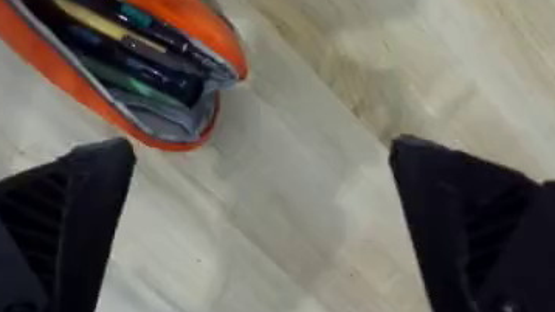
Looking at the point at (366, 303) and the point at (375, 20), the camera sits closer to the point at (375, 20).
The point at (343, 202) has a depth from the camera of 488mm.
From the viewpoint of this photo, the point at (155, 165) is 458mm away.
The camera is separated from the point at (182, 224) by 475mm.
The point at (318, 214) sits 488mm from the camera.
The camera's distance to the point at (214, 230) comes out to 481mm.
